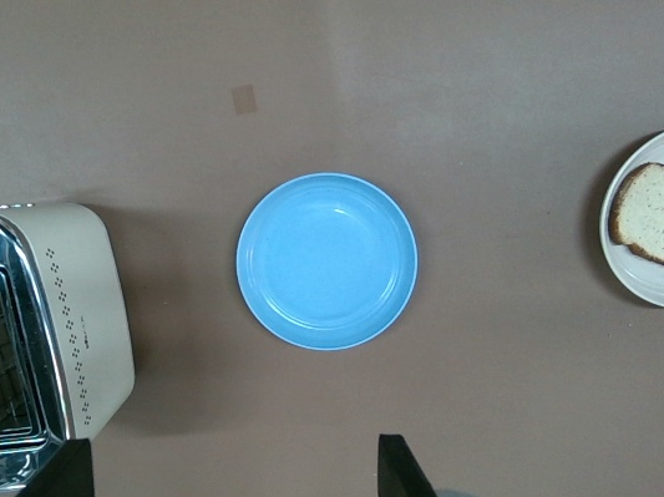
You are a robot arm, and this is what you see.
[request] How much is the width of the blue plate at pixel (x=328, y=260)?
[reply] 200mm
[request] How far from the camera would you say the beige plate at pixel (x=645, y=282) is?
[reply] 528mm
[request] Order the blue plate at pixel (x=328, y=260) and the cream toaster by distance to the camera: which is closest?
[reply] the cream toaster
